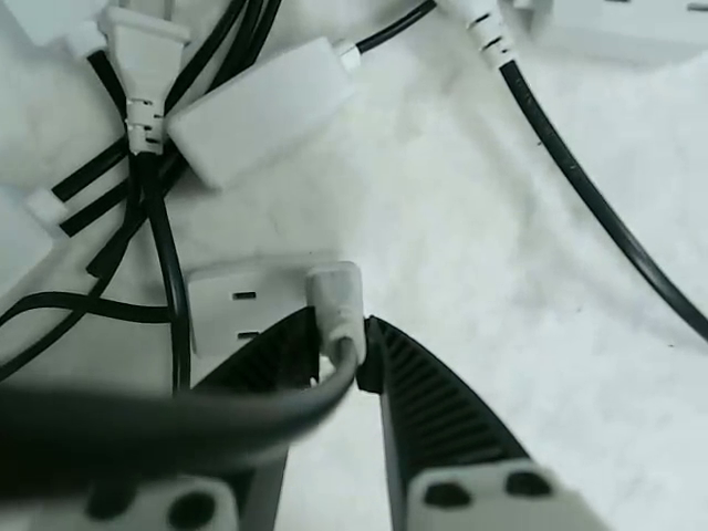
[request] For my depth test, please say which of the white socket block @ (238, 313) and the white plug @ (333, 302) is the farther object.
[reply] the white socket block
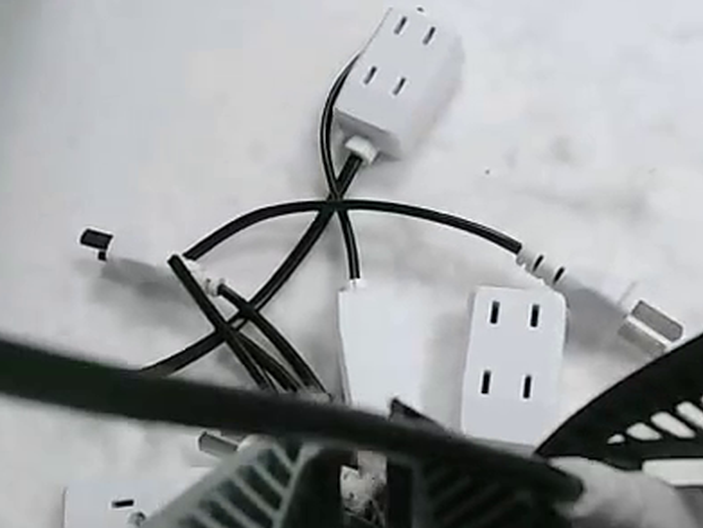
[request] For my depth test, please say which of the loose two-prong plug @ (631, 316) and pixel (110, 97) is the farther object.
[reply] pixel (110, 97)
